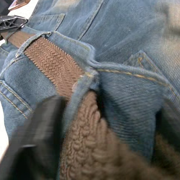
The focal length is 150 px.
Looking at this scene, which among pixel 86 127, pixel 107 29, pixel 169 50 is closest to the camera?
pixel 86 127

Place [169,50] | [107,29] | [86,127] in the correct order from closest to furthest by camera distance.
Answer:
1. [86,127]
2. [169,50]
3. [107,29]

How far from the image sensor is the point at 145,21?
121mm

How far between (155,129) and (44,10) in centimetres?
26.7

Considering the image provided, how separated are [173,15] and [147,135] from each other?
101 mm

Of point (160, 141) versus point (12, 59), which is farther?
point (12, 59)

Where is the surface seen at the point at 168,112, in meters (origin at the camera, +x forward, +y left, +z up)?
(0.067, -0.036, -0.010)

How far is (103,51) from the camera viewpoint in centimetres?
12.6

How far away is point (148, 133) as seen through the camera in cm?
6.5

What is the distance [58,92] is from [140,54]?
64 millimetres

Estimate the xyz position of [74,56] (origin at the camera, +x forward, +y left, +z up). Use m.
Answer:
(0.116, 0.013, 0.027)

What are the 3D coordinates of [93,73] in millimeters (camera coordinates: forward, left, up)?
(79, -2, 9)

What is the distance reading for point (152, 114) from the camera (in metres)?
0.066

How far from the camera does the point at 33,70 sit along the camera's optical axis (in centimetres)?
12.1

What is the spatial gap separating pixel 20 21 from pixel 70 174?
0.251m

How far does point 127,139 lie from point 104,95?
2.3cm

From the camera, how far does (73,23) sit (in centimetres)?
17.6

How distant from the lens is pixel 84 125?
2.55 inches

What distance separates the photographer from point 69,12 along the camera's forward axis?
19.9 cm

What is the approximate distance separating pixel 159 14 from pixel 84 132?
11.5 cm

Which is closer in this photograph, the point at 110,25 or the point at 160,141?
the point at 160,141

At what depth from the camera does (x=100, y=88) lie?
7.6 cm
